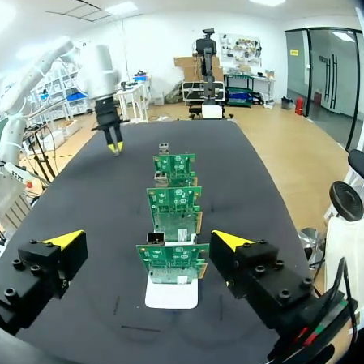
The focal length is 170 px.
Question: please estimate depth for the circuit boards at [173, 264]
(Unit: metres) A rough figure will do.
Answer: 0.17 metres

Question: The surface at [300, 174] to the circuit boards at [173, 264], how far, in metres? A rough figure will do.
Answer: 1.98 metres

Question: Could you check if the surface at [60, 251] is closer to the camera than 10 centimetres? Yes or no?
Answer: yes

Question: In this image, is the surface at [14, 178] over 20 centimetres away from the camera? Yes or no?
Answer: yes

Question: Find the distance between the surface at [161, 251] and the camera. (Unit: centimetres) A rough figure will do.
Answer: 14 centimetres

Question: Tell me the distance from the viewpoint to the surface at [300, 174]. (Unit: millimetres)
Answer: 1595 millimetres

